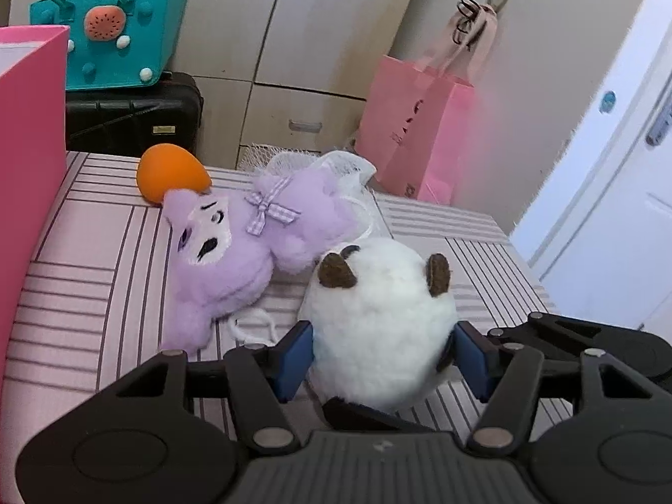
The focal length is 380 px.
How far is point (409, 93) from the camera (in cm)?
74.3
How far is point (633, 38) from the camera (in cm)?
38.6
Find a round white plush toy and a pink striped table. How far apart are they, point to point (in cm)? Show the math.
Round white plush toy: pixel (381, 328), depth ≈ 14.0 cm
Pink striped table: pixel (85, 273), depth ≈ 16.0 cm
Difference across the image ≈ 16.5 cm
Depth difference = 16.0 − 14.0 = 2.0 cm
Total distance = √(difference across the image² + depth difference²) = √(16.5² + 2.0²) = 16.6 cm
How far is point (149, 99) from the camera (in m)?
0.597
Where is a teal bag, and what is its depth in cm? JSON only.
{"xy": [120, 37], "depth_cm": 48.7}
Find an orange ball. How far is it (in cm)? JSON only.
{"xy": [173, 173], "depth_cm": 21.0}
